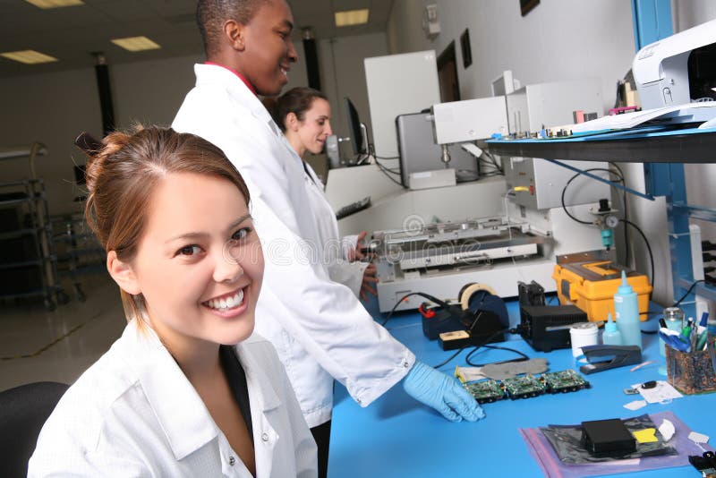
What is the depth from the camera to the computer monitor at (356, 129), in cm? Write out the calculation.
Edges: (348, 97), (361, 155)
True size across the view ≈ 33.1 cm
Size in the image = sqrt((361 - 348)^2 + (155 - 97)^2) = 59 px
Focal length ≈ 590 px
Depth = focal length * true size / size in the image = 590 * 33.1 / 59 = 331.0 cm
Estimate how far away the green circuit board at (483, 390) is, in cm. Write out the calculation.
Edges: (467, 391), (503, 385)
True size across the view ≈ 7.3 cm
Size in the image = sqrt((503 - 467)^2 + (391 - 385)^2) = 36 px
Depth = focal length * true size / size in the image = 590 * 7.3 / 36 = 119.6 cm
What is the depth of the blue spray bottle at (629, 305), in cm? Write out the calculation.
Edges: (623, 270), (630, 345)
True size across the view ≈ 17.0 cm
Size in the image = sqrt((630 - 623)^2 + (345 - 270)^2) = 75 px
Depth = focal length * true size / size in the image = 590 * 17.0 / 75 = 133.7 cm
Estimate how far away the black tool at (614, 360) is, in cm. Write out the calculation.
Edges: (579, 367), (642, 356)
True size across the view ≈ 13.7 cm
Size in the image = sqrt((642 - 579)^2 + (367 - 356)^2) = 64 px
Depth = focal length * true size / size in the image = 590 * 13.7 / 64 = 126.3 cm
